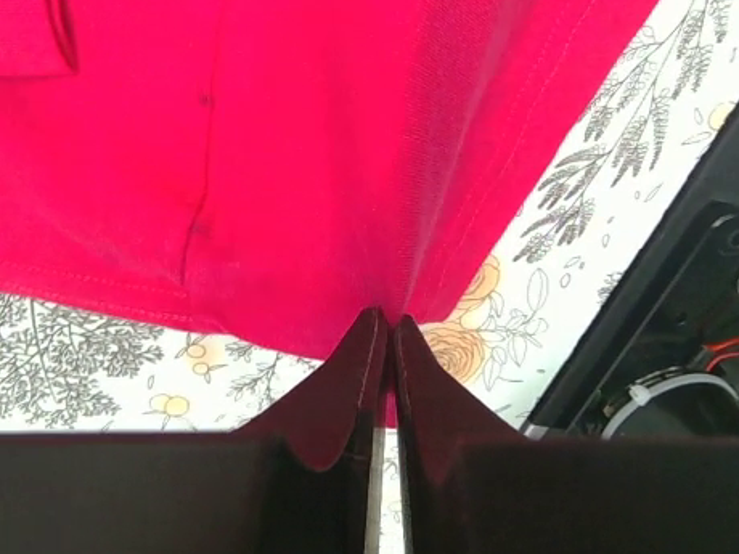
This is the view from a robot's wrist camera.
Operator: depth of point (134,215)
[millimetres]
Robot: 194 millimetres
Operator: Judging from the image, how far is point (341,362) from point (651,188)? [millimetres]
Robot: 158 millimetres
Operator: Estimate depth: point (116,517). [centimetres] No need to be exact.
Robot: 3 centimetres
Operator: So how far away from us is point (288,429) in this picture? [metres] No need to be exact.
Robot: 0.08 metres
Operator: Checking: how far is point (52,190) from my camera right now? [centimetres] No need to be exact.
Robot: 19 centimetres
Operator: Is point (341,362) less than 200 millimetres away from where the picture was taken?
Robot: yes
